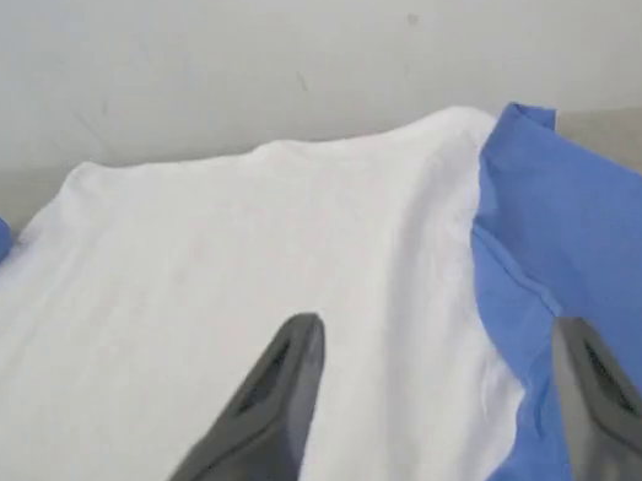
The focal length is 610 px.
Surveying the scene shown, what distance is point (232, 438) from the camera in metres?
0.084

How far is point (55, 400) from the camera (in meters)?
0.327

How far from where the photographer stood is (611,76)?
54.2cm

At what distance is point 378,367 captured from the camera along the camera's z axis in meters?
0.277

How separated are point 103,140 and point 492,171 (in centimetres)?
54.7

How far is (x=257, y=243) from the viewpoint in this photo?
1.278 feet

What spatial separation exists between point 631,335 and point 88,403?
10.29 inches

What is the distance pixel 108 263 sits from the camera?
1.361 feet

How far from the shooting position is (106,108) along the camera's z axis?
0.728m

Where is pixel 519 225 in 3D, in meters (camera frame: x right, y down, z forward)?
(0.104, -0.008, 0.309)

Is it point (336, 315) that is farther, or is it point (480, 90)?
point (480, 90)

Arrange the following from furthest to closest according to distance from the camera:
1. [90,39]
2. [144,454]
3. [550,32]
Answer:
[90,39]
[550,32]
[144,454]

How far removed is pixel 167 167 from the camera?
0.522 meters

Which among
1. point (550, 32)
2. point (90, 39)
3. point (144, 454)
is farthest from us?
point (90, 39)

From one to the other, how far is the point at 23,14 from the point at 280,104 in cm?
26.7

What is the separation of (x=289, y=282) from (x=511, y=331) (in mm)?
139

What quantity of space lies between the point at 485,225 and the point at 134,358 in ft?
0.633

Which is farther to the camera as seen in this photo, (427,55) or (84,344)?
(427,55)

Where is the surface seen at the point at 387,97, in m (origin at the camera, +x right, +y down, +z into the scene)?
(0.068, -0.146, 0.624)

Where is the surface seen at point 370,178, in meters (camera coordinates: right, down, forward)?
(0.034, -0.042, 0.422)

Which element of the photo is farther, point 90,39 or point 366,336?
point 90,39

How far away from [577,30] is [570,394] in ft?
1.715

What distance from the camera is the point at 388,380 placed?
0.891 feet
